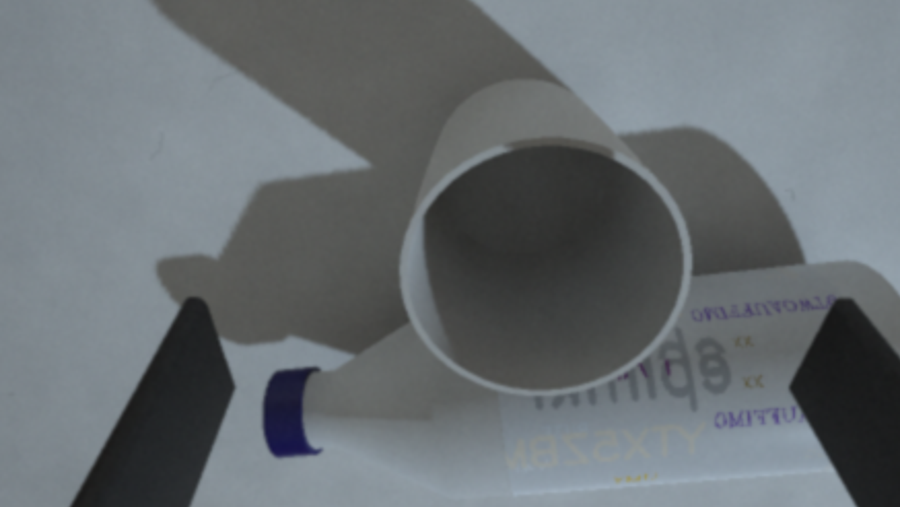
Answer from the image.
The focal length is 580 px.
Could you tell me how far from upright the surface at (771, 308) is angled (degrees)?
20
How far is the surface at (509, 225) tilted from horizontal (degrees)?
0
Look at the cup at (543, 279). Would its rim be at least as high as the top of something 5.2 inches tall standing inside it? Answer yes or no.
no
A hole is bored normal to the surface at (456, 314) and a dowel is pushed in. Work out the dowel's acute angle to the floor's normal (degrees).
90
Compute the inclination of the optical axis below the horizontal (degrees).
64
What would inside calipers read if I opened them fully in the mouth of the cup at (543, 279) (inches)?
2.3
